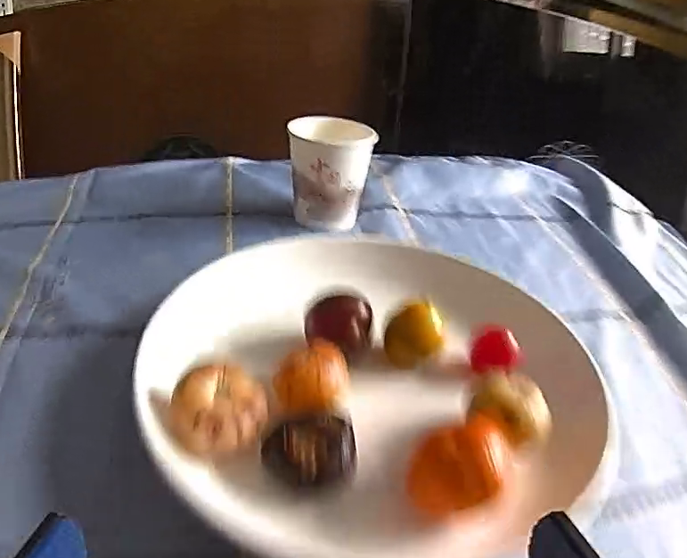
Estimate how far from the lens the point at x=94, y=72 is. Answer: 108.1 cm
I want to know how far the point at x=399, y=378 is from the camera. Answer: 31.6 cm
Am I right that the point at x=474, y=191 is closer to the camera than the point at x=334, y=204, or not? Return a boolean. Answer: false
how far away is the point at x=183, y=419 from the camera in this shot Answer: 23.3 cm
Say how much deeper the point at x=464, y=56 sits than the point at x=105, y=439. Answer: 90.7 cm
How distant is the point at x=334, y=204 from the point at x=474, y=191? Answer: 19.7 cm
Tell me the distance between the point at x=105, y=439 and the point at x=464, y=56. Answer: 115.6 cm
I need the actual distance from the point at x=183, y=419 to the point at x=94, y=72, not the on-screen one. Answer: 111.2 cm
